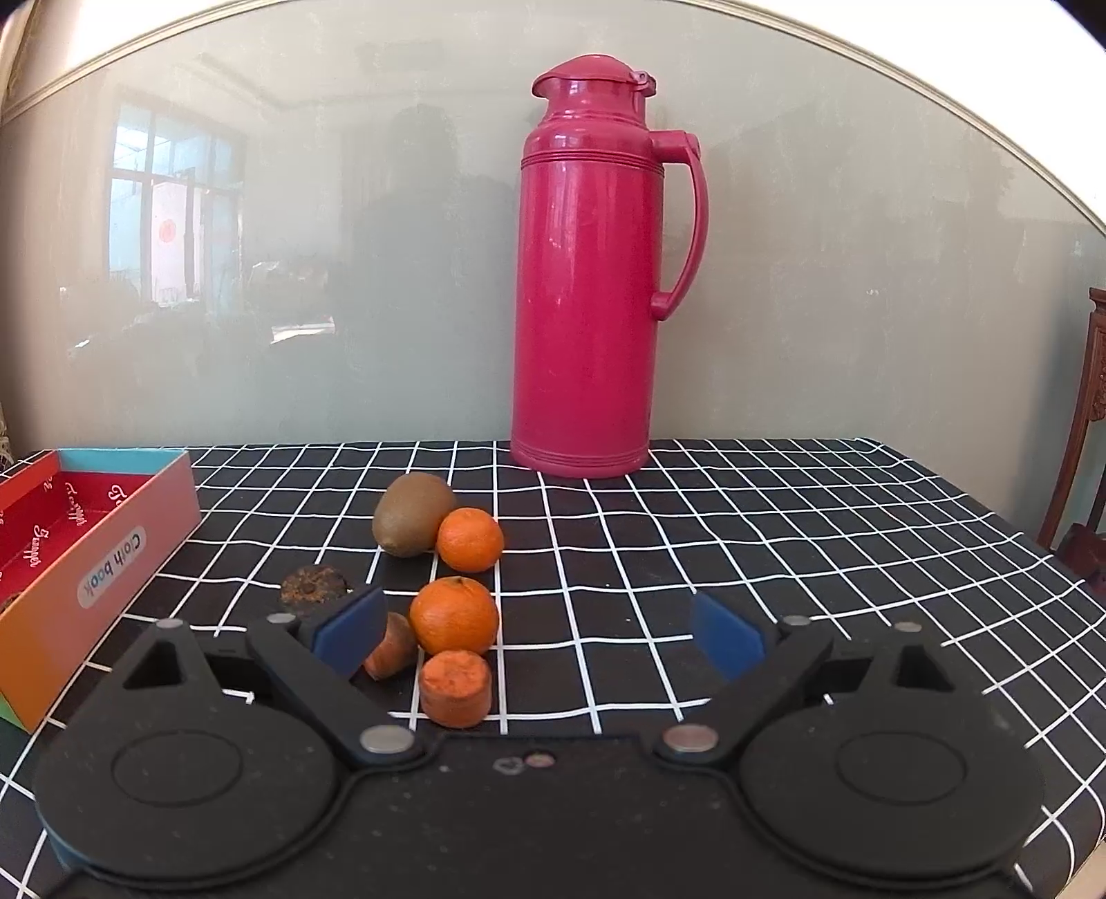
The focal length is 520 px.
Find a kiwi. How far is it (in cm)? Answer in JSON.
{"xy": [413, 507], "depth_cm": 30.4}
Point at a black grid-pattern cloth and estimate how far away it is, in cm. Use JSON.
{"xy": [842, 532], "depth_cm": 36.0}
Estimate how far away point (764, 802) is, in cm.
4.3
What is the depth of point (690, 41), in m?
0.410
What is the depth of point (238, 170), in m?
0.420
